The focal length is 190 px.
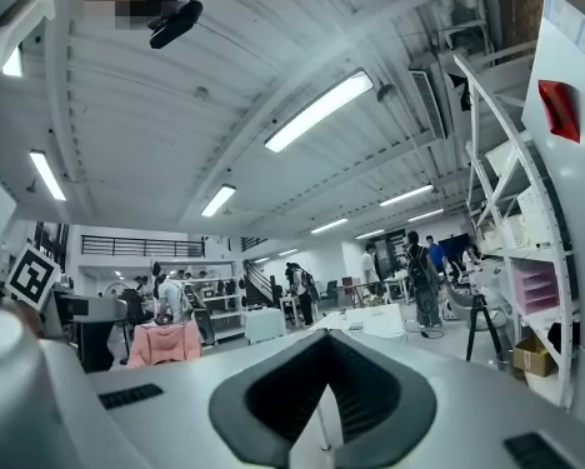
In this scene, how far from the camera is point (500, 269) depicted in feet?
3.389

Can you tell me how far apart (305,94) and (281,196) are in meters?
2.550

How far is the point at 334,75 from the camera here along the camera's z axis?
150.7cm

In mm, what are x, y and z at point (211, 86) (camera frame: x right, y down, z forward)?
(-843, -1424, 1564)

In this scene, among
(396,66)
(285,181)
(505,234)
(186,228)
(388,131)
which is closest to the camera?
(505,234)

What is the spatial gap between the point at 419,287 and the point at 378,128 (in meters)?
2.553

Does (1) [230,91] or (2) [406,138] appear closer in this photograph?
(1) [230,91]

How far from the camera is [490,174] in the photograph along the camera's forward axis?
1.351 metres

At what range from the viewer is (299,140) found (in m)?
2.495

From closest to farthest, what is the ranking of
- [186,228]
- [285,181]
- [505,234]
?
[505,234] → [285,181] → [186,228]

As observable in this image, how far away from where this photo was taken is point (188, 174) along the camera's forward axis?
2.926 metres

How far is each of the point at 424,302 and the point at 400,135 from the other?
8.847 feet

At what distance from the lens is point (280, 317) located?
140.68 inches

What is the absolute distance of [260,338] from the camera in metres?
3.247

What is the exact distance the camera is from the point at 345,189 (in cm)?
407.7

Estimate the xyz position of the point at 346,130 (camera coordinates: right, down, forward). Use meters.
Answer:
(0.699, -1.431, 2.321)

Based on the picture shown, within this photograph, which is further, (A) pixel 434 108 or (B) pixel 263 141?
(B) pixel 263 141

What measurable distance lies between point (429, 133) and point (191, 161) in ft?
11.649

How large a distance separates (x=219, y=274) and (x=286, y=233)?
2.081 meters

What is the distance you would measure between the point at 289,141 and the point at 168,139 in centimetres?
158.5

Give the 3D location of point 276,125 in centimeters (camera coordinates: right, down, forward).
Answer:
(-22.7, -133.5, 217.8)

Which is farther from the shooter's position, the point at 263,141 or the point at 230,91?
the point at 263,141

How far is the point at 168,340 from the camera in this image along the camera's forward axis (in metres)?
1.681
